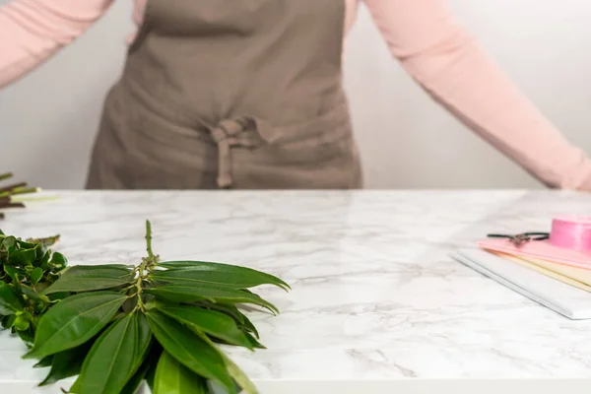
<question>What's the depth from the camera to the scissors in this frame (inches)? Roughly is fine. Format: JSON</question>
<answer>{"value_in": 53}</answer>
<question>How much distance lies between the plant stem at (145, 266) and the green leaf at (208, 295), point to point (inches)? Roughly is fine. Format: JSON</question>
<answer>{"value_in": 4}</answer>
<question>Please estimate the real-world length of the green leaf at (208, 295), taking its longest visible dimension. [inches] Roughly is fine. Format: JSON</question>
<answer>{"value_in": 5}</answer>
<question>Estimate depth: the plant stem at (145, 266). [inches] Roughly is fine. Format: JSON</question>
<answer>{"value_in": 40}</answer>
